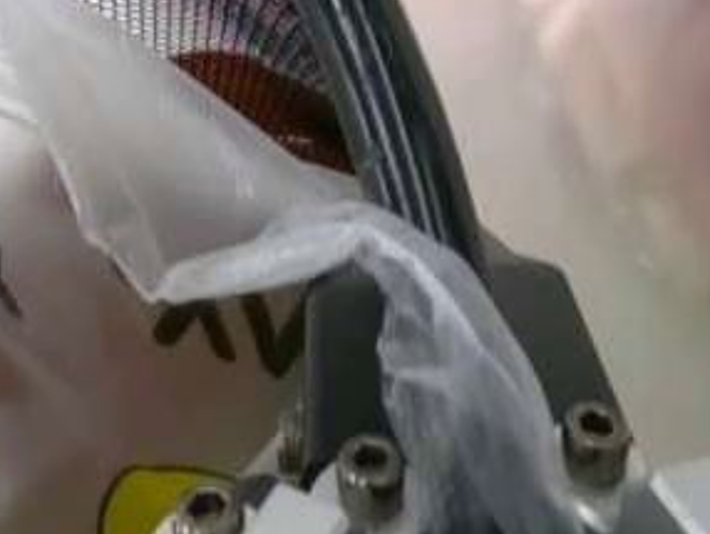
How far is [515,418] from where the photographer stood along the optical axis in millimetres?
97

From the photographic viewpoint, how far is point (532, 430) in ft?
0.317

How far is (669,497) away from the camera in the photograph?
8.2 cm

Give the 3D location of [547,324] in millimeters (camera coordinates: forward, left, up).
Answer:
(113, -27, -6)

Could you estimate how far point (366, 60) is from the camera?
0.115 metres

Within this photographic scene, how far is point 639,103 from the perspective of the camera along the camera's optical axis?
31.7 centimetres

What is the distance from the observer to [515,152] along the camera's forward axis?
1.380 feet

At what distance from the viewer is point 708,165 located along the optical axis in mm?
295

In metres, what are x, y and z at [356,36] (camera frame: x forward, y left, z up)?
(0.115, 0.000, 0.025)

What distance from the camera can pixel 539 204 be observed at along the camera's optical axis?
1.404ft

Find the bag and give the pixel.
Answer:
(393, 286)
